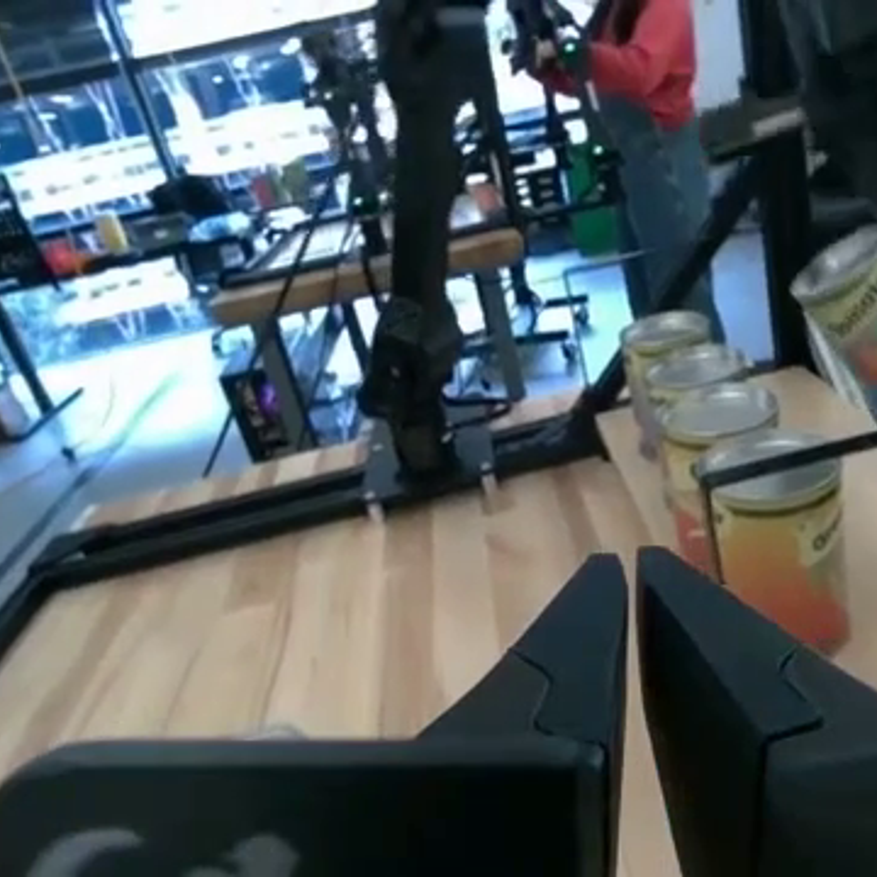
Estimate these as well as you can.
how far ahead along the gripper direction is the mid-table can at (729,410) 32.2 cm
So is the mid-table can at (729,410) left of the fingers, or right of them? Right
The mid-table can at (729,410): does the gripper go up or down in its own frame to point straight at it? Down
